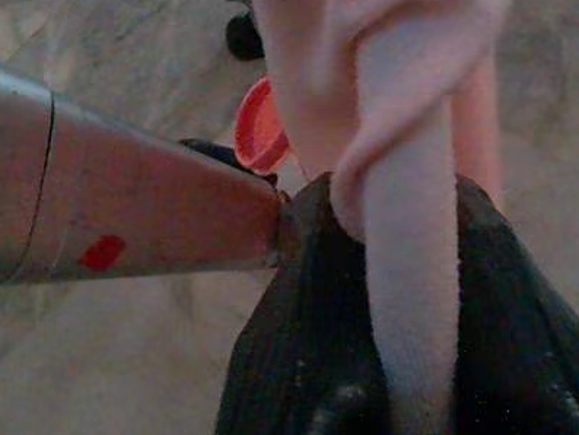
(1) Say the depth of pixel column 365, row 2. Answer in centimeters. Format: JSON
Solution: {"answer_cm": 6.5}
(2) From where this photo was taken, how far away is pixel column 541, row 149 (centimeters)? Format: JSON
Solution: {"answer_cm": 70.4}
(3) Depth estimate for pixel column 50, row 337, please. Answer in centimeters. Format: JSON
Solution: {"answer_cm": 82.3}
(4) At what distance from the camera does pixel column 51, row 135 appear (centimeters)? Format: JSON
Solution: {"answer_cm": 22.8}
(5) I need the actual distance from pixel column 148, row 243 to pixel column 70, row 28, not the on-screen one. Answer in centimeters. Format: JSON
Solution: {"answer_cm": 65.6}
(6) Pixel column 177, row 412 or pixel column 148, row 243, farther from camera? Format: JSON
Solution: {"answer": "pixel column 177, row 412"}
